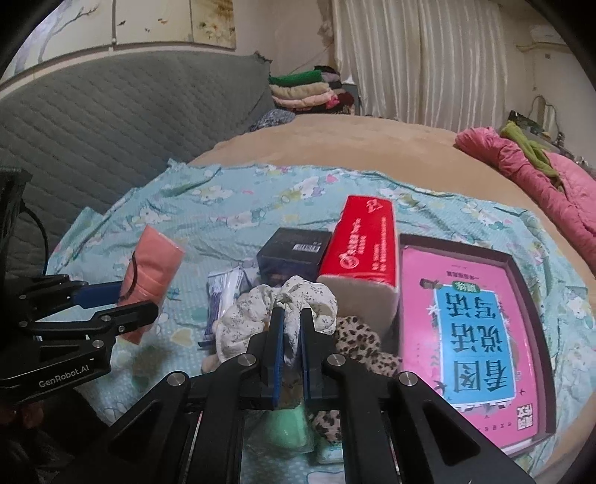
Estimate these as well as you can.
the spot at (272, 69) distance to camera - 202.2 centimetres
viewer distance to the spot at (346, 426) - 5.2 centimetres
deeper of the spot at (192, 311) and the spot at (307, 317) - The spot at (192, 311)
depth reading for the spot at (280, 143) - 84.2 centimetres
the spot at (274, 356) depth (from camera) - 8.3 centimetres
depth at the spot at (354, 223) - 25.6 centimetres
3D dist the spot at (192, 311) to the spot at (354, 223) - 22.8 centimetres
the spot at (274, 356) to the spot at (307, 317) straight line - 3.4 centimetres
